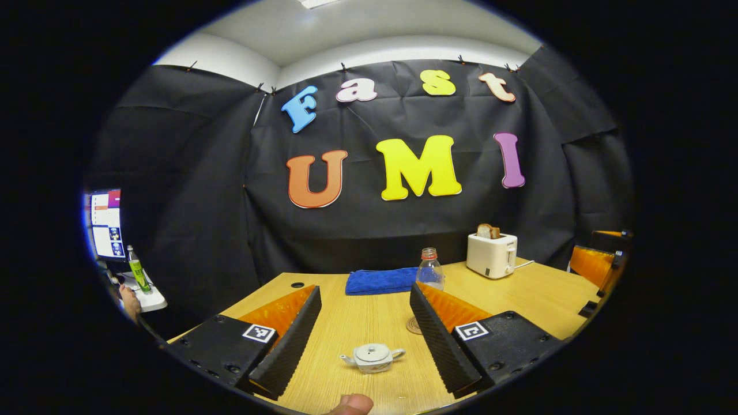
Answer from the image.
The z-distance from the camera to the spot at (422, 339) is 0.282m.
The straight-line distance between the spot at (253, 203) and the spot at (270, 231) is 0.189m.
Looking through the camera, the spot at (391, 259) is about 0.724m away.
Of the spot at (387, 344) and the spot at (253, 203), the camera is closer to the spot at (387, 344).
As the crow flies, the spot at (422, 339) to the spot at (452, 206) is 0.563m.
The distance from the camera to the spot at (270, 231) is 0.803m.
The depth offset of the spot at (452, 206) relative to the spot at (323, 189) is -0.109m.
